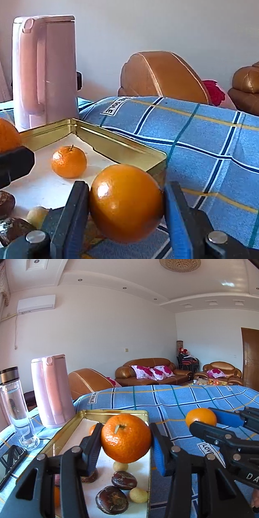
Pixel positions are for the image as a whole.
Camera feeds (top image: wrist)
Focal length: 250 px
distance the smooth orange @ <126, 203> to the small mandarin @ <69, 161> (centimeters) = 22.0
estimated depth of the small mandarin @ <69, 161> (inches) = 12.3
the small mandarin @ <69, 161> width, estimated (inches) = 1.9
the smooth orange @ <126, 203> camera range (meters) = 0.103
